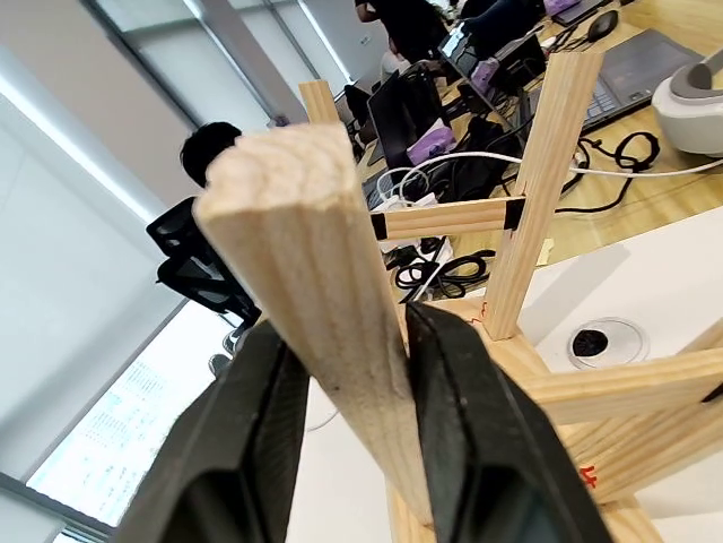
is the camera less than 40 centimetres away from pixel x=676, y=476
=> yes
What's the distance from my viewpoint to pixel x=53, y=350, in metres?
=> 1.290 metres
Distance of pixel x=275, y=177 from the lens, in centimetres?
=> 6.1 centimetres
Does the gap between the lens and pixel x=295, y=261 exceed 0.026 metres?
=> yes
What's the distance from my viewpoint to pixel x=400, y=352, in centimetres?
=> 7.8 centimetres
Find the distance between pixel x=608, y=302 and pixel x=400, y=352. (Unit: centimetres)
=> 27.8 centimetres
